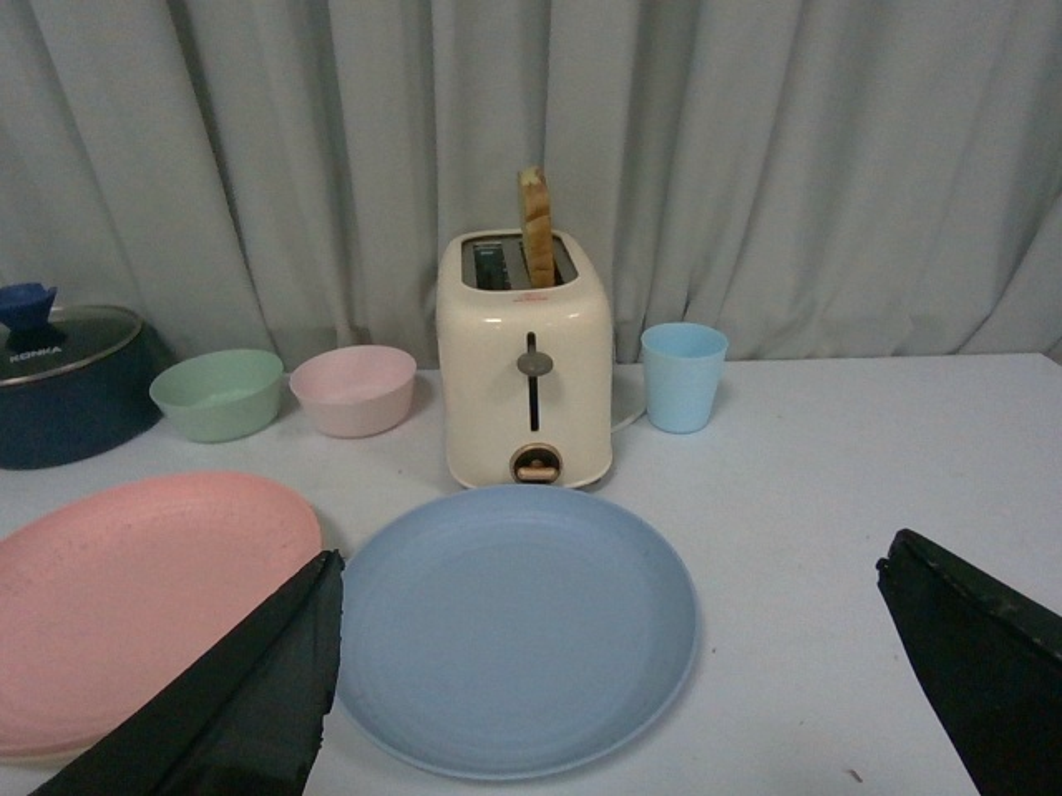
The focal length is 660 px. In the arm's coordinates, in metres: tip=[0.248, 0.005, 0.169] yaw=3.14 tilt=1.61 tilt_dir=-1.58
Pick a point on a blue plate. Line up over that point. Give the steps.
Blue plate: pixel (521, 629)
Spot straight below the gripper: below the image
Error right in the image ~ -0.021 m
Error up in the image ~ 0.223 m
Image right, in the arm's axes = (cos(yaw), sin(yaw)) = (cos(3.14), sin(3.14)) = (-1.000, 0.002)
Image up, in the arm's axes = (-sin(yaw), cos(yaw)) = (-0.002, -1.000)
Move = error right * image right + error up * image up = -0.021 * (-1.000, 0.002) + 0.223 * (-0.002, -1.000) = (0.021, -0.223) m
Goal = tip + move = (0.248, 0.005) + (0.021, -0.223) = (0.269, -0.218) m
Distance to move = sqrt(0.021**2 + (-0.223)**2) = 0.224 m
Lined up before moving (within 0.02 m)? 0.224 >= 0.02, so no
